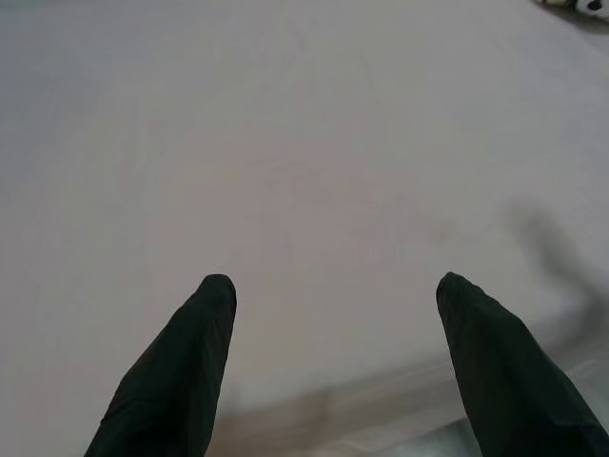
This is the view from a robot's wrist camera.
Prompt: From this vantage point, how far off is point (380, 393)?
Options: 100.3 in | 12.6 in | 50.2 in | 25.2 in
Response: 12.6 in

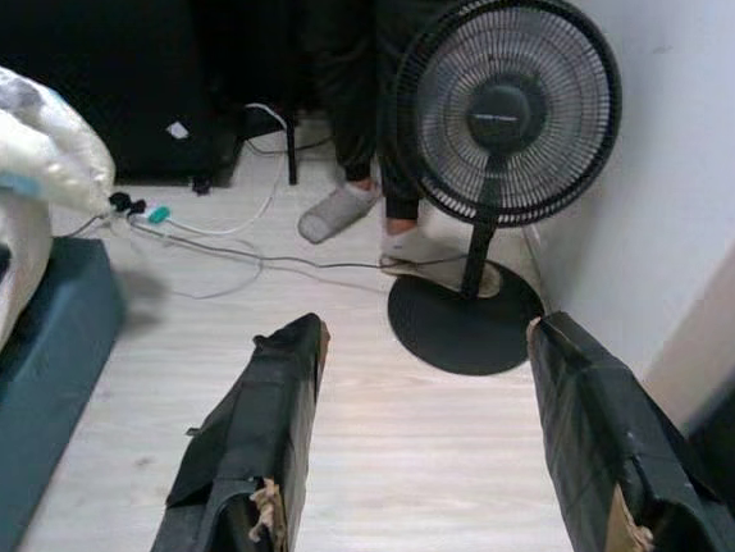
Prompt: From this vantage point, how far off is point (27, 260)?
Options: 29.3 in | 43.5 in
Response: 29.3 in

